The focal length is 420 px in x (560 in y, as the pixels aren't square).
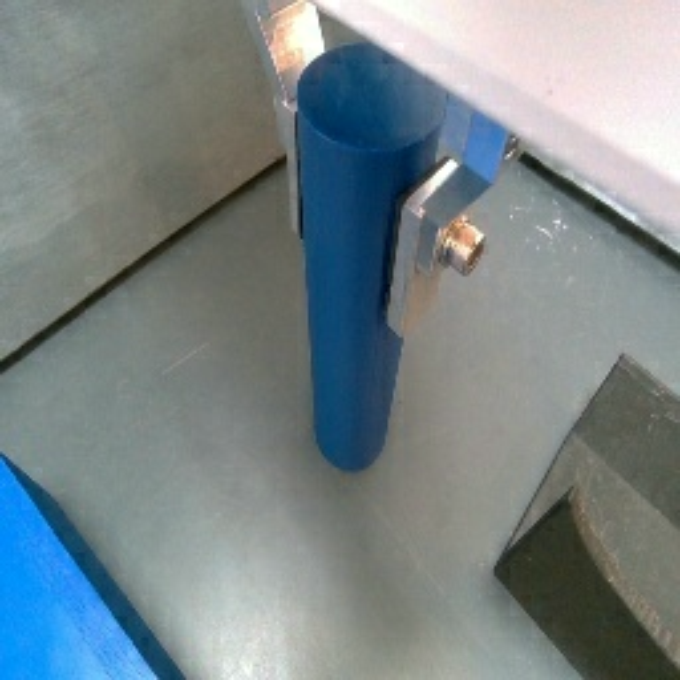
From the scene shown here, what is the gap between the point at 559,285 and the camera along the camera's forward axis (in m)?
0.282

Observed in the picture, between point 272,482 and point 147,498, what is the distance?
2.52 inches

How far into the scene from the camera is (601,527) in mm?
204

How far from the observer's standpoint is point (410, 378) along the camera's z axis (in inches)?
9.73

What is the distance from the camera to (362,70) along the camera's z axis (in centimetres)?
13.2

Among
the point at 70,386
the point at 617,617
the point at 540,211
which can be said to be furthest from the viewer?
the point at 540,211

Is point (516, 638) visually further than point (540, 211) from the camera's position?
No

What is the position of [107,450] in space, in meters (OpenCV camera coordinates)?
(-0.121, 0.044, 0.224)

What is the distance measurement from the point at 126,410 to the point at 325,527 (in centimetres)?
12.3

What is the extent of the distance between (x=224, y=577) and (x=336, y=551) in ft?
0.177

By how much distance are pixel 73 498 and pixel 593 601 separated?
23.8 centimetres

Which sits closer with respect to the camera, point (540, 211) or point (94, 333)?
point (94, 333)

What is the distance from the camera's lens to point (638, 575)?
7.63 inches

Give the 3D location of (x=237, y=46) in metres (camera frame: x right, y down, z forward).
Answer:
(-0.069, -0.162, 0.301)

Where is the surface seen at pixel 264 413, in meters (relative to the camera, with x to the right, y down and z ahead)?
(-0.038, 0.030, 0.236)

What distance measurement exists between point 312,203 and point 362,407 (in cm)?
8.5

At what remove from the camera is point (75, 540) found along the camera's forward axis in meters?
0.185

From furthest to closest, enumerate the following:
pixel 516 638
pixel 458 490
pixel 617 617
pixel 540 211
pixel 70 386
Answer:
pixel 540 211 > pixel 70 386 > pixel 458 490 > pixel 516 638 > pixel 617 617

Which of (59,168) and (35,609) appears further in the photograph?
(59,168)

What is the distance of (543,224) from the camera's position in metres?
0.309

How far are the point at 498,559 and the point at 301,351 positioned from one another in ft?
0.445

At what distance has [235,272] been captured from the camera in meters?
0.282

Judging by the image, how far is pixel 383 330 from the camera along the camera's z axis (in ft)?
0.545
